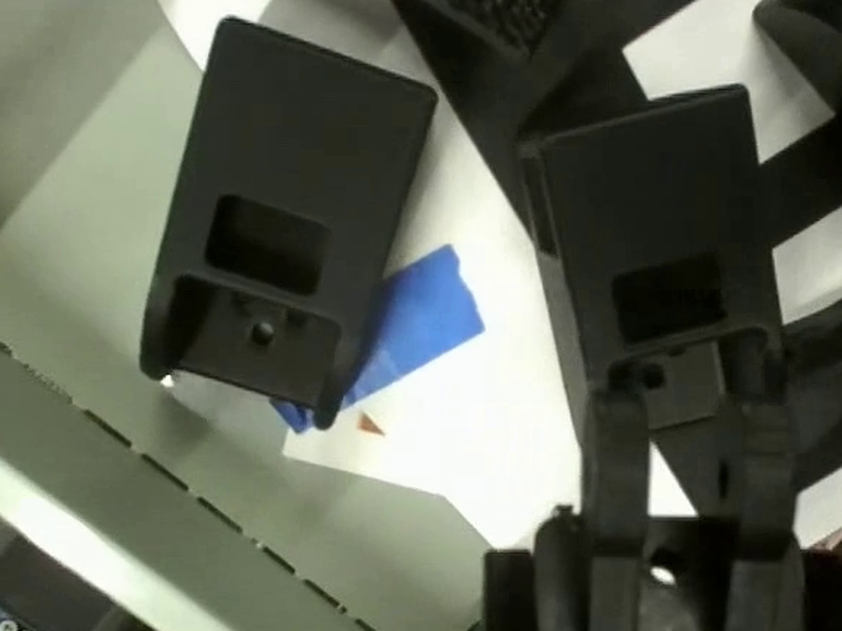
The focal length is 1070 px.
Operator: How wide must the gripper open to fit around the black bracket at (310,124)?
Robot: around 4.5 cm
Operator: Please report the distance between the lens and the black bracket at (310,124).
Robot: around 21.3 cm
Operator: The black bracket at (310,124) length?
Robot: around 7.8 cm
